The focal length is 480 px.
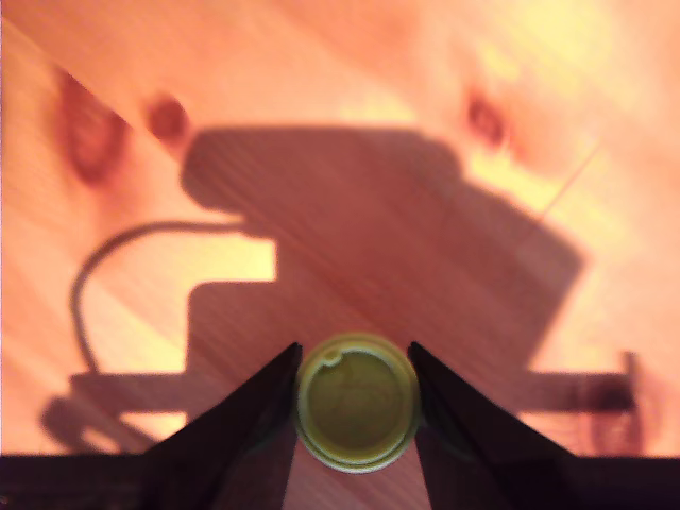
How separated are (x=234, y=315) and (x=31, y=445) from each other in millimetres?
78

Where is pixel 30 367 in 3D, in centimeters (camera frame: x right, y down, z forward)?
(-10.3, 3.7, 15.8)

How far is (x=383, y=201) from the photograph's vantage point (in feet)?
0.524

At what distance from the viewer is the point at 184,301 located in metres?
0.159

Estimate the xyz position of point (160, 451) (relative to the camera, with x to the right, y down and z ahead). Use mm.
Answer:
(-30, 32, 78)

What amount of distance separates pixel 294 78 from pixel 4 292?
0.119 m

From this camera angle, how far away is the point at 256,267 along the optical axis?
0.159 meters

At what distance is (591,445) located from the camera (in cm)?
15.5

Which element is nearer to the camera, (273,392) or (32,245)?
(273,392)

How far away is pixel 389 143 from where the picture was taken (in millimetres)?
161

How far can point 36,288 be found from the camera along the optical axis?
159 mm

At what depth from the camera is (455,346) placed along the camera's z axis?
0.516ft

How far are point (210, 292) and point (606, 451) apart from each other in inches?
5.40

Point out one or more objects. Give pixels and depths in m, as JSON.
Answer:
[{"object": "capsule", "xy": [353, 402], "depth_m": 0.113}]

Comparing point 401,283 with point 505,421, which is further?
point 401,283

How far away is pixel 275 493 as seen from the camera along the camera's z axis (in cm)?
10.4

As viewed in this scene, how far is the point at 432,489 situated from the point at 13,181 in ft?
0.523
